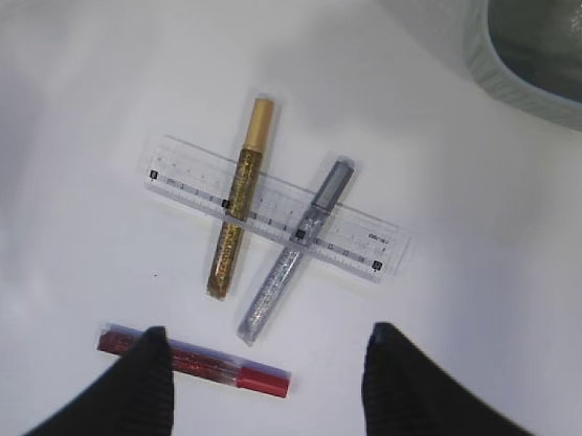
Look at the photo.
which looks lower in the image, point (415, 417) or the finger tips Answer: point (415, 417)
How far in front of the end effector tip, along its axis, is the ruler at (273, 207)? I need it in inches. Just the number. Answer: 8.1
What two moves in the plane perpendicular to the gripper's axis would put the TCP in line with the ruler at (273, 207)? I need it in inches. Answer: right 0.4, down 1.9
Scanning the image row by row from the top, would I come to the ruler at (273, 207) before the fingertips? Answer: yes
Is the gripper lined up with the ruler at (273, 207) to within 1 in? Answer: no
